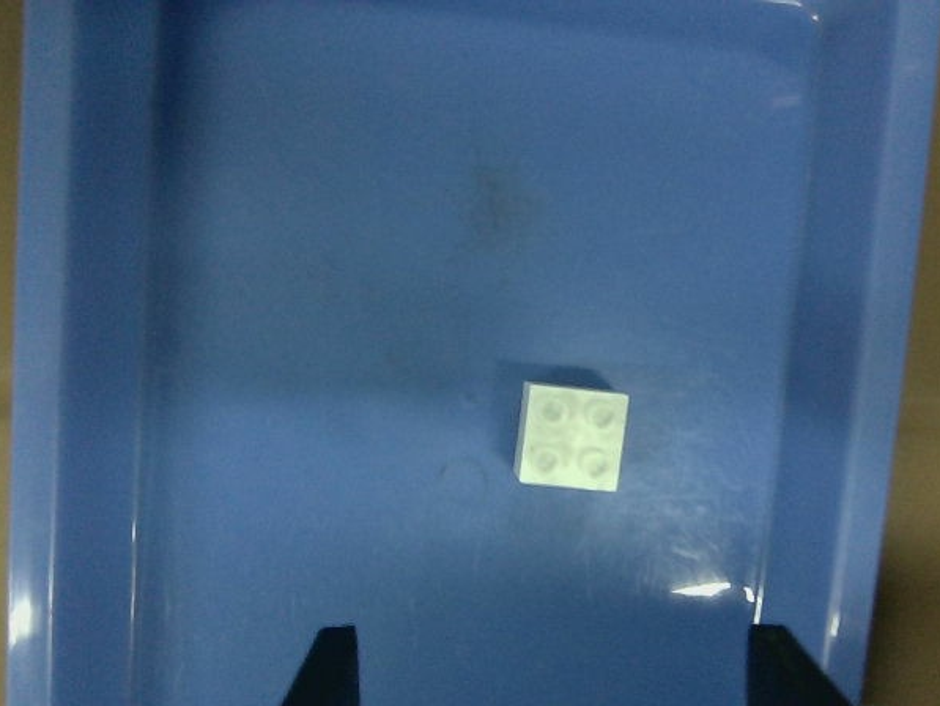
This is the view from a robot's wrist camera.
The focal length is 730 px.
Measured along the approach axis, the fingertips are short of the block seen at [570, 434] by 0.076 m.
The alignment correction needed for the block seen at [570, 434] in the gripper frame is 0.009 m to the right and 0.032 m up.
